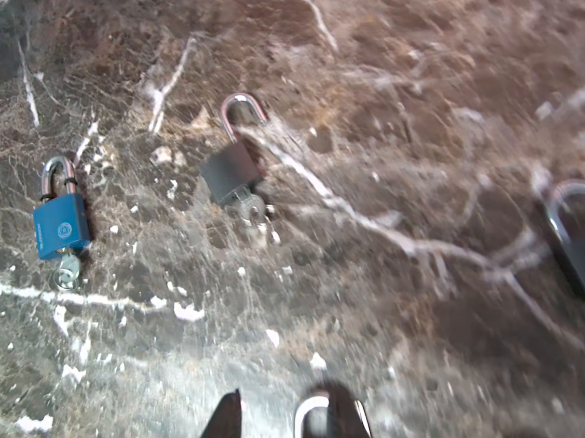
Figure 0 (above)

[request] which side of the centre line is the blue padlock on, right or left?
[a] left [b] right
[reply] [a]
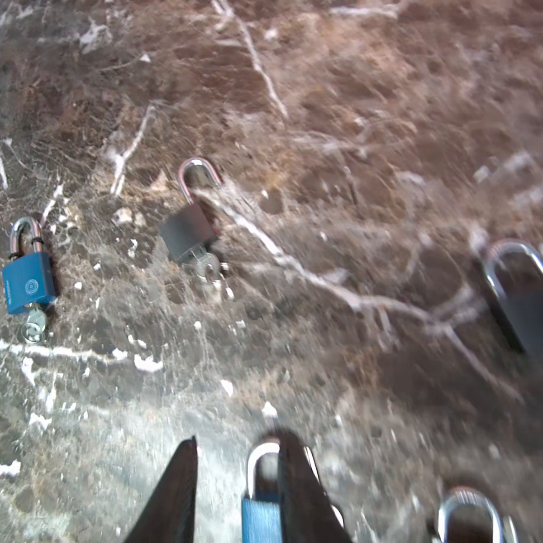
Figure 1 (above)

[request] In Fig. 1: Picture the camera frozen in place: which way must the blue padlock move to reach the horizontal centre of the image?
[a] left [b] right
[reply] [b]
